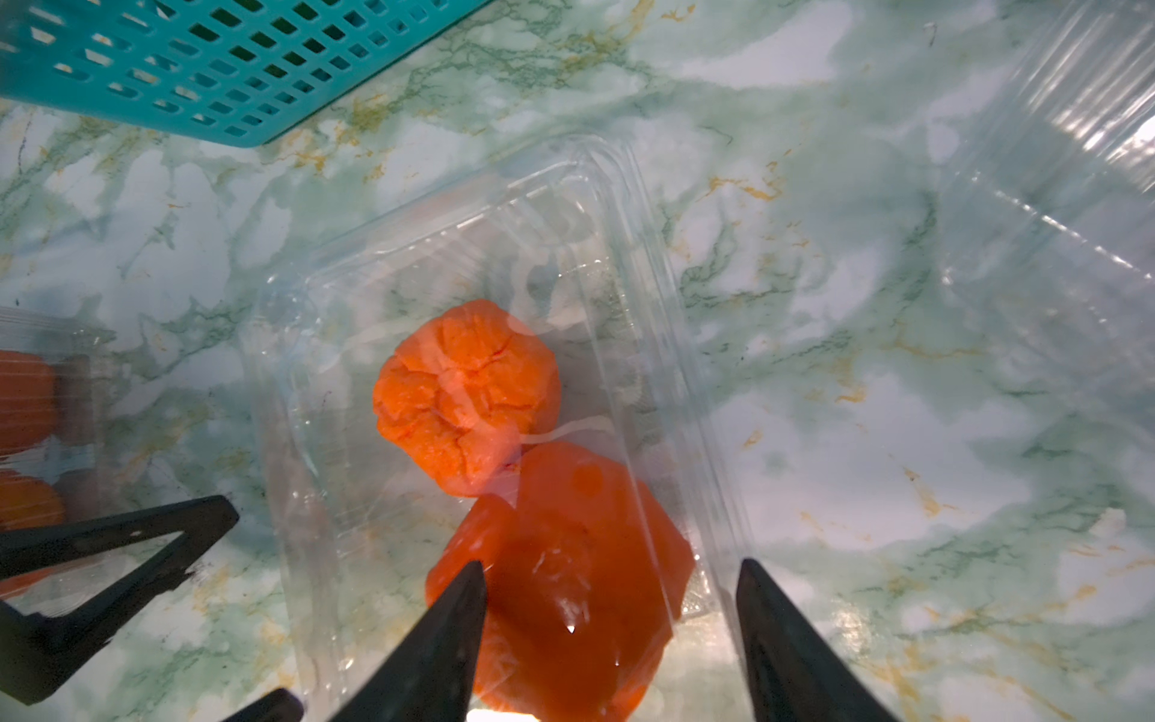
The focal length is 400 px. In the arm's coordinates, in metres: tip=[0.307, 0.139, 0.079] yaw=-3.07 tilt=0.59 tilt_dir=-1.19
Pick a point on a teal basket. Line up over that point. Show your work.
Teal basket: at (187, 62)
Where the gripper would land: (610, 562)
Error right in the image ≈ -0.169 m
Error up in the image ≈ 0.159 m
Image right, in the arm's axes = (cos(yaw), sin(yaw)) = (cos(-3.07), sin(-3.07)) = (-0.997, -0.072)
Image up, in the arm's axes = (-sin(yaw), cos(yaw)) = (0.072, -0.997)
Move = error right × image right + error up × image up = -0.169 × (-0.997, -0.072) + 0.159 × (0.072, -0.997) = (0.180, -0.146) m
New position = tip + move = (0.307, 0.139) + (0.180, -0.146) = (0.487, -0.007) m
Distance to move = √(0.180² + (-0.146)²) = 0.232 m
Lined up before the move (within 0.02 m)? 0.232 ≥ 0.02, so no
